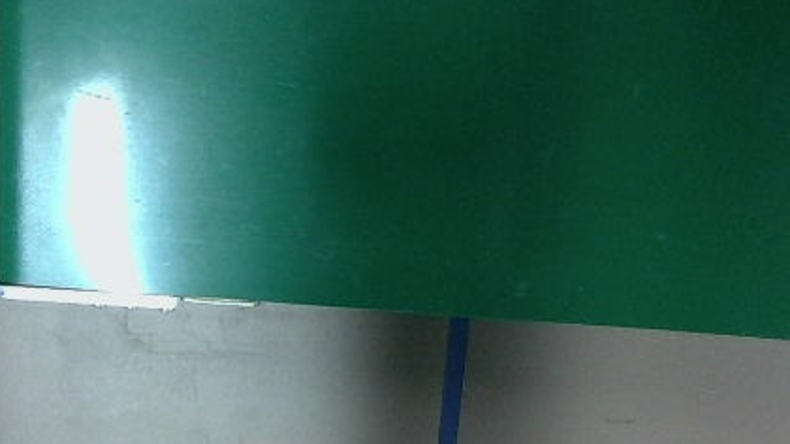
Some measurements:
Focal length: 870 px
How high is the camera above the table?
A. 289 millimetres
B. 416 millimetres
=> B.
